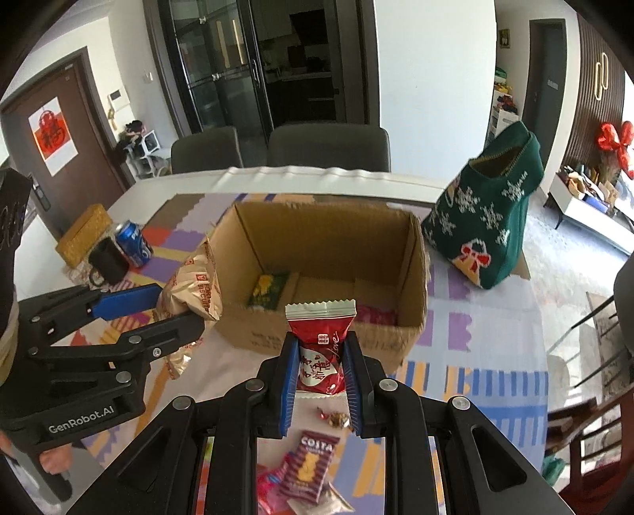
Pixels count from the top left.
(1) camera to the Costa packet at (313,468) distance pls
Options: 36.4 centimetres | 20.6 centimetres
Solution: 20.6 centimetres
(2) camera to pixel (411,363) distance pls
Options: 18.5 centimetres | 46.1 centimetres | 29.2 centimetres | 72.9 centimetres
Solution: 29.2 centimetres
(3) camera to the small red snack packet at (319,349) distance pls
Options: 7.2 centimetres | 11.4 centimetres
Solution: 11.4 centimetres
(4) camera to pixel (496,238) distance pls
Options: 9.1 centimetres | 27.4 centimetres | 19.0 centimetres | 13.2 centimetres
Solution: 27.4 centimetres
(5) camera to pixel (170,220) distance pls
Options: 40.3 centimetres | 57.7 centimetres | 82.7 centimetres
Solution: 57.7 centimetres
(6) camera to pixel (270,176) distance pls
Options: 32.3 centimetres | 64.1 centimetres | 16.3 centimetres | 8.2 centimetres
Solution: 64.1 centimetres
